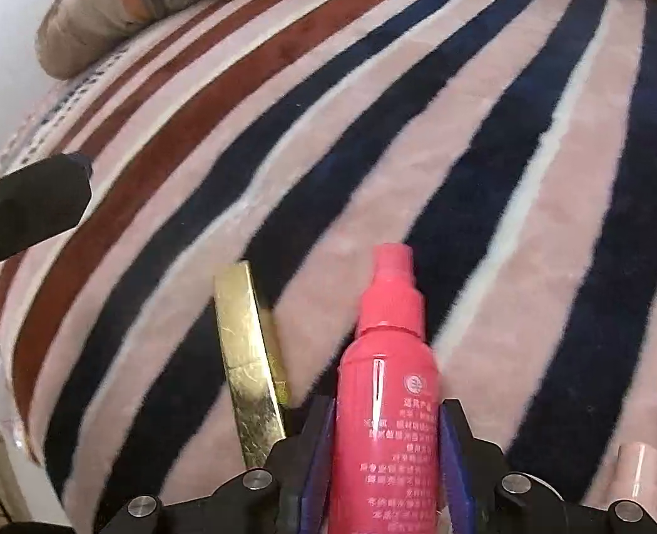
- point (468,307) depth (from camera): 12.9 cm
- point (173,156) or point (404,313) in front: Point (404,313)
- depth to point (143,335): 17.1 cm
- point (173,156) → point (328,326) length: 18.0 cm
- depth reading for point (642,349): 9.9 cm
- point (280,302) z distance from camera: 15.5 cm
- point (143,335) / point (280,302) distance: 7.6 cm
